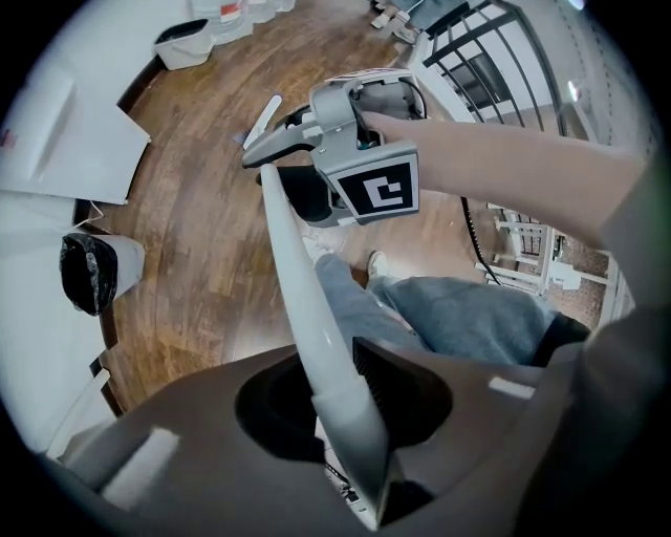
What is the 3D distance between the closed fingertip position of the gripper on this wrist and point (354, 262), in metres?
0.68

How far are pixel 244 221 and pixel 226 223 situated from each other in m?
0.07

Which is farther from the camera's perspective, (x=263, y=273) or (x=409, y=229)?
(x=409, y=229)

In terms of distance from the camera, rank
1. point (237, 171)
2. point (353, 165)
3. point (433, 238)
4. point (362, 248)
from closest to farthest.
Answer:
point (353, 165) → point (237, 171) → point (362, 248) → point (433, 238)

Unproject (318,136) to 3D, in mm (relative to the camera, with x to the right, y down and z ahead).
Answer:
(-15, -113, 118)

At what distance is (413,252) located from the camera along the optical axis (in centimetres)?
93.8

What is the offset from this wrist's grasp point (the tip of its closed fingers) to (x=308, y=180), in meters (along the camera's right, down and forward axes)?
(-0.035, -0.137, 0.038)

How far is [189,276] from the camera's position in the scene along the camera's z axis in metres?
0.50

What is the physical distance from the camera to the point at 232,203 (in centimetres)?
52.5

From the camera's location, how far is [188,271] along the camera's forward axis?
49.9 centimetres

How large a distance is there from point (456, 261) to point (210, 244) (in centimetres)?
168.2

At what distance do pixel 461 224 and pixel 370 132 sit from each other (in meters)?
1.50

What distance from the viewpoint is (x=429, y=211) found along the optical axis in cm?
93.6

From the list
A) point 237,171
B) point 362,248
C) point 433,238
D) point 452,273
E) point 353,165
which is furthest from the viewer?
point 452,273

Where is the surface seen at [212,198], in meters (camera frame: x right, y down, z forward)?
(-0.469, -0.251, 0.490)

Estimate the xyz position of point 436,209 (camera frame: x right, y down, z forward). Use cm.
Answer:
(70.2, -38.4, 96.3)

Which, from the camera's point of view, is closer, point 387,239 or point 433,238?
point 387,239

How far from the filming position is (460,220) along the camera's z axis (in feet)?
3.67

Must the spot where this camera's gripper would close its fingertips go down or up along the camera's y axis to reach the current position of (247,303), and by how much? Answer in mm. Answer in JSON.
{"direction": "down", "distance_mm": 115}

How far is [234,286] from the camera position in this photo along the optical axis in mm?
588

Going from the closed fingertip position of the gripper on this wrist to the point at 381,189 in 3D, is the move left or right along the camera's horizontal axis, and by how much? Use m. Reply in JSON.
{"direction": "right", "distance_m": 0.022}

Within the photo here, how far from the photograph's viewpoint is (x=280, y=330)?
70.3 cm

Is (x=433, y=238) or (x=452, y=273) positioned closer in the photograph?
(x=433, y=238)

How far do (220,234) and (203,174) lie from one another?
0.25 metres

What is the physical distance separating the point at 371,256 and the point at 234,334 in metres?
0.77

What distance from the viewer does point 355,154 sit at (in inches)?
3.21

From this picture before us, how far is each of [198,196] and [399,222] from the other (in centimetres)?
96.8
